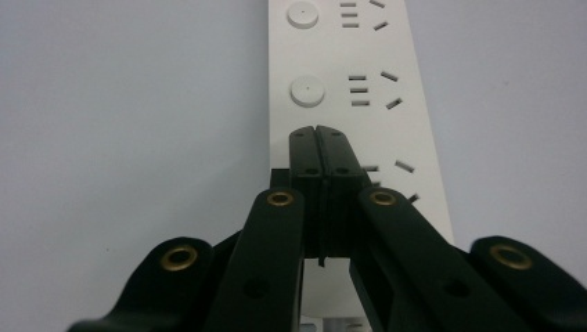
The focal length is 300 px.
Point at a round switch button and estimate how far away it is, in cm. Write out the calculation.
Location: (308, 90)
Opposite edges: (290, 91), (324, 91)
Size in the image = 324 − 290 = 34 px
Real size ≈ 1.5 cm
Depth = focal length × real size ÷ size in the image = 300 × 1.5 ÷ 34 = 13.2 cm
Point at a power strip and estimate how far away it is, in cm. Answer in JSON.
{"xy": [353, 103], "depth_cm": 13.1}
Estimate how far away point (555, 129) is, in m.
0.159
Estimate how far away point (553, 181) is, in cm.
15.0
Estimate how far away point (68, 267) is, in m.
0.135
